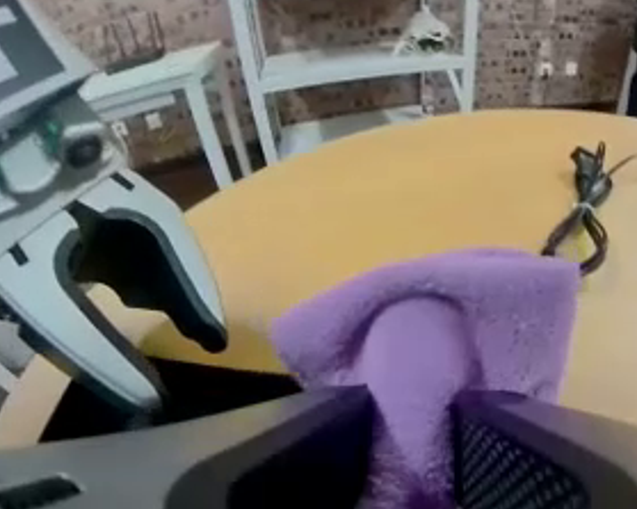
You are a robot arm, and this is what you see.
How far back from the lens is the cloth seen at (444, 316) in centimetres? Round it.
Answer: 10 cm
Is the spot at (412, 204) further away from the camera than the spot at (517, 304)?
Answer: yep
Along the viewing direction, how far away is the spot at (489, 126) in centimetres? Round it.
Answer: 40 cm
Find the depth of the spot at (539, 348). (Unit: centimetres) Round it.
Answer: 10 cm
